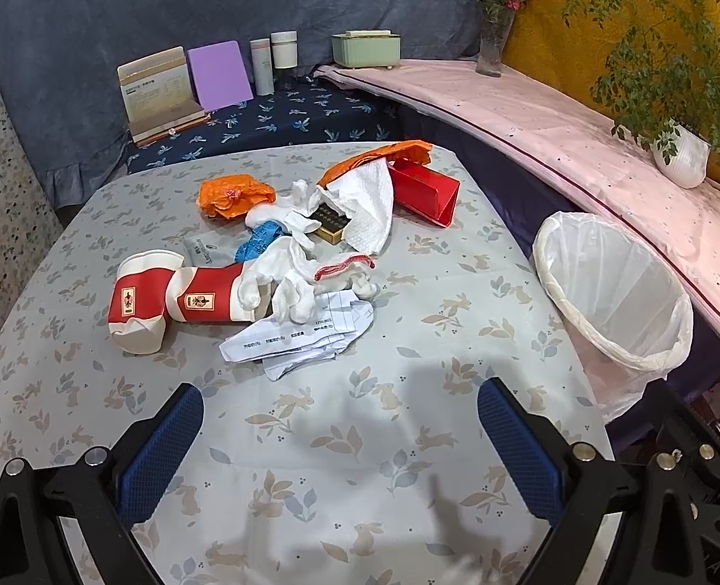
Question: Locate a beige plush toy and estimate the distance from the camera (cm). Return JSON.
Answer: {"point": null, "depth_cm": null}

Question: How much distance lies between the surface at (510, 36) and the surface at (117, 279), point to point, in cm? Return JSON.
Answer: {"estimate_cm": 143.1}

